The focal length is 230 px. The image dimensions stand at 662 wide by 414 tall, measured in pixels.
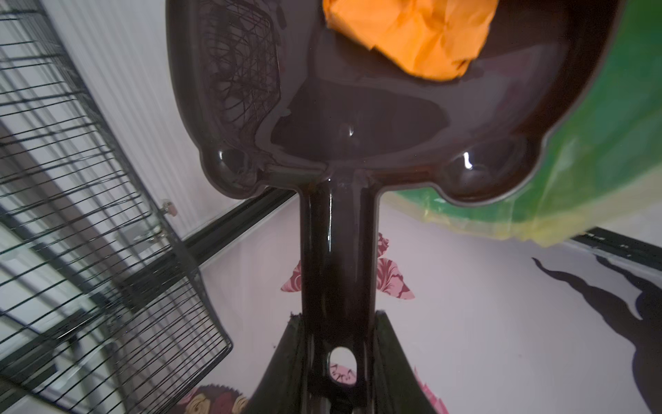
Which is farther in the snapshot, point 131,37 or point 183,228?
point 183,228

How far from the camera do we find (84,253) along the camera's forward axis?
0.777 feet

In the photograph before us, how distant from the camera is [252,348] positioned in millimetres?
255

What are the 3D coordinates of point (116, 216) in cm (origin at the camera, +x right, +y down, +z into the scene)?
(-23.9, 1.9, 25.3)

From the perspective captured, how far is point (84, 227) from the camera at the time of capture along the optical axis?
23.5 cm

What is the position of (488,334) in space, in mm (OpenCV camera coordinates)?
(176, 146, 264)

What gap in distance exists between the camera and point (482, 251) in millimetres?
348

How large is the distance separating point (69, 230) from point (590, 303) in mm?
589

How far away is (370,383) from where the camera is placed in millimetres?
64

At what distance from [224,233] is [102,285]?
0.466 ft

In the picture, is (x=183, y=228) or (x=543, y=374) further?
(x=183, y=228)

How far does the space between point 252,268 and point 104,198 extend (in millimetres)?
181

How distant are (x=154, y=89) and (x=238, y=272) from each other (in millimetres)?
237

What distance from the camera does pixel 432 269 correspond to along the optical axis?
0.328 meters

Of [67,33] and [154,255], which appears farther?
[154,255]

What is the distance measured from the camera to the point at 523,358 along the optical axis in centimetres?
24.7

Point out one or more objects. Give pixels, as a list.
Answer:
- dustpan (358,118)

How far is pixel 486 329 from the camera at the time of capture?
0.880ft
